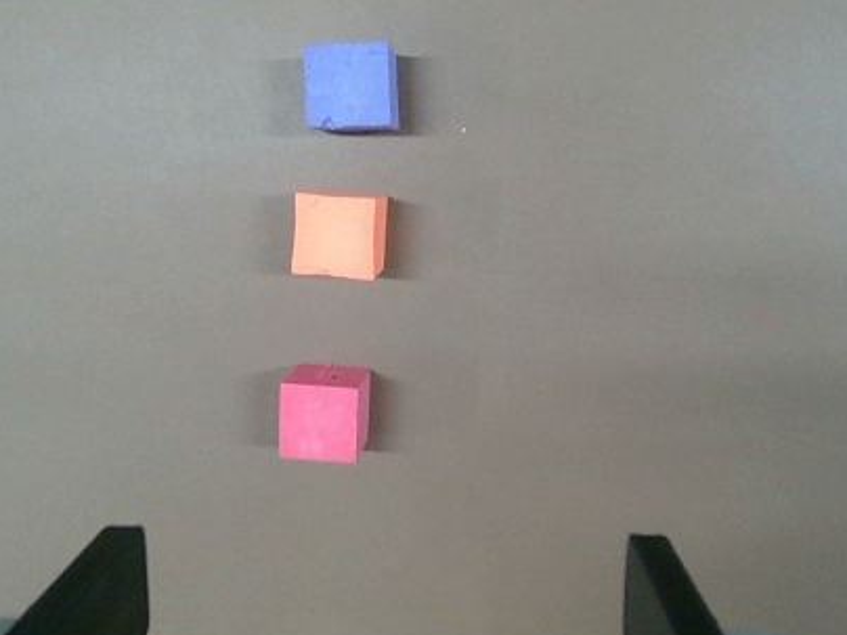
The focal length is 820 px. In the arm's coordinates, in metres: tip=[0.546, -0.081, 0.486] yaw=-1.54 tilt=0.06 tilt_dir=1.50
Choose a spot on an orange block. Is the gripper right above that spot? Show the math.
Orange block: at (340, 227)
Going straight down, the gripper lands at: (465, 300)
Gap right in the image ≈ -0.088 m
Gap up in the image ≈ 0.062 m
Image right, in the arm's axes = (cos(yaw), sin(yaw)) = (cos(-1.54), sin(-1.54)) = (0.031, -1.000)
Image up, in the arm's axes = (-sin(yaw), cos(yaw)) = (1.000, 0.031)
Move = gap right × image right + gap up × image up = -0.088 × (0.031, -1.000) + 0.062 × (1.000, 0.031) = (0.059, 0.090) m
Goal = tip + move = (0.546, -0.081) + (0.059, 0.090) = (0.605, 0.009) m
Length of the move = √(0.059² + 0.090²) = 0.108 m
Lined up (within 0.02 m)? 0.108 ≥ 0.02, so no
